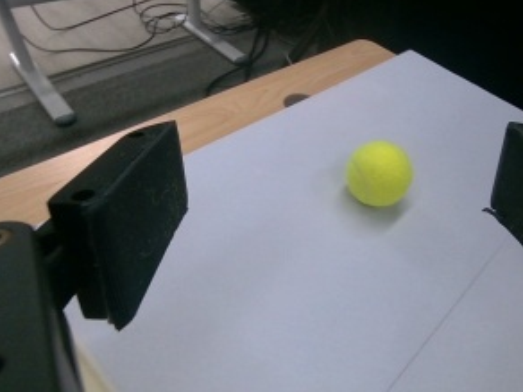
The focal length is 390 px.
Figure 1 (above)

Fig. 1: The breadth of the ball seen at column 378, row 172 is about 65 mm.
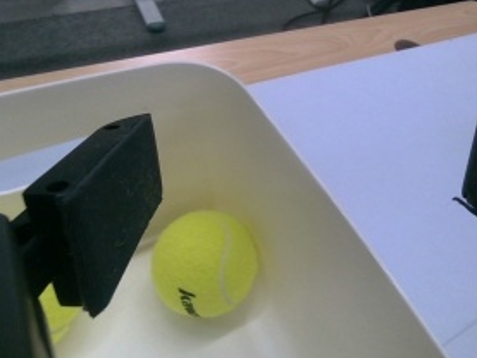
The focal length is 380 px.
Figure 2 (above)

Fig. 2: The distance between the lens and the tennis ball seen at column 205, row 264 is 224 mm.
